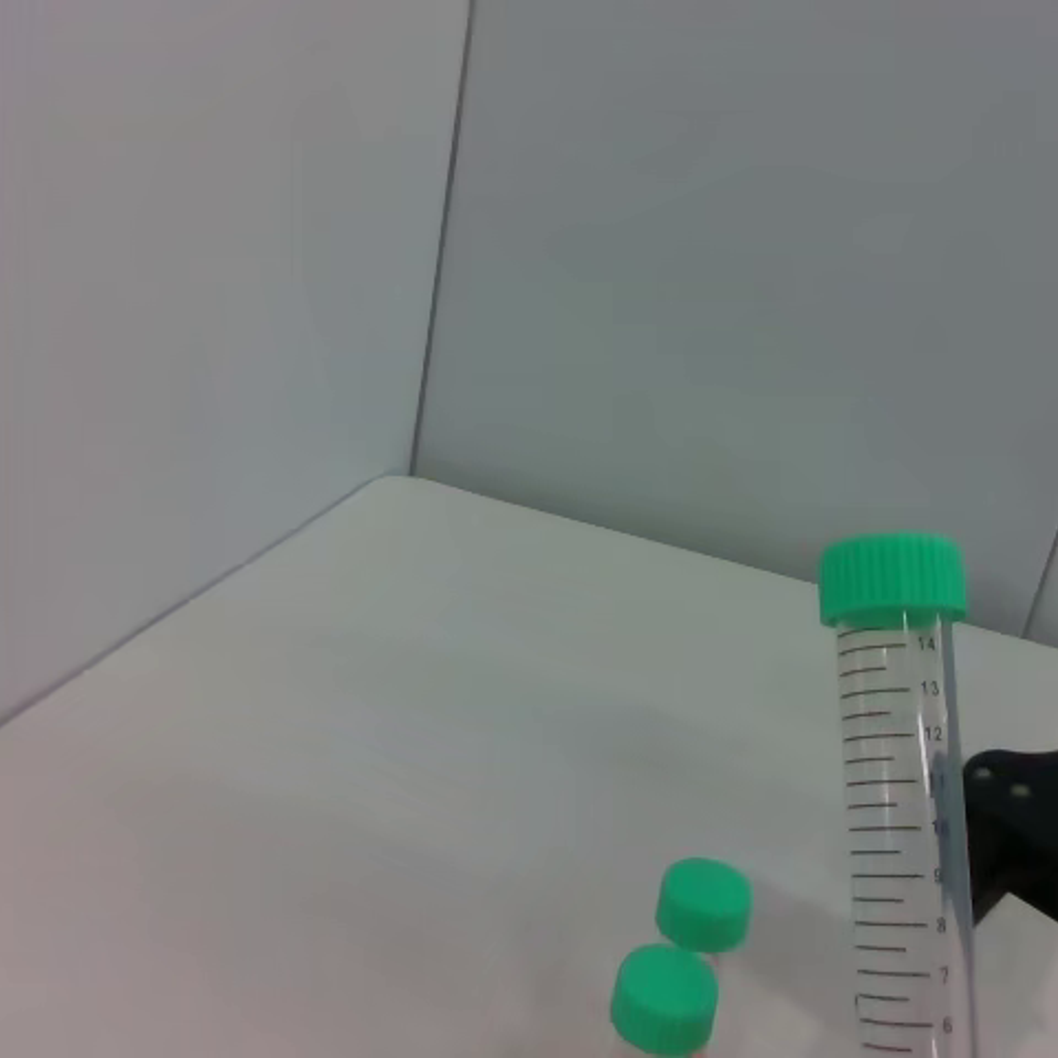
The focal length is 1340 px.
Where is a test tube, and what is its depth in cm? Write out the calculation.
Pixel: (664, 992)
Opposite edges: (611, 1000), (717, 1000)
Span in the image = 717 - 611 = 106 px
Physical span ≈ 2.1 cm
Depth = focal length * physical span / span in the image = 1340 * 2.1 / 106 = 26.5 cm
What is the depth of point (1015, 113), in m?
0.697
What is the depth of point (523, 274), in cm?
78.3
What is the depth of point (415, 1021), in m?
0.405
